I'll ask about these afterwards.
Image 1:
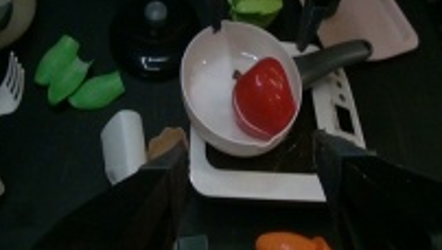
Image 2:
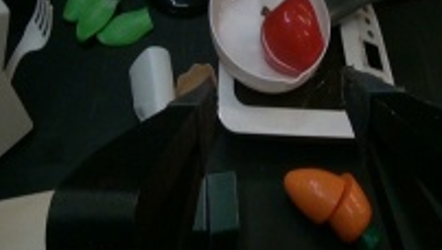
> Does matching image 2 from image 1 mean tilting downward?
Yes.
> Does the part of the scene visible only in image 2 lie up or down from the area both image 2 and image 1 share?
Down.
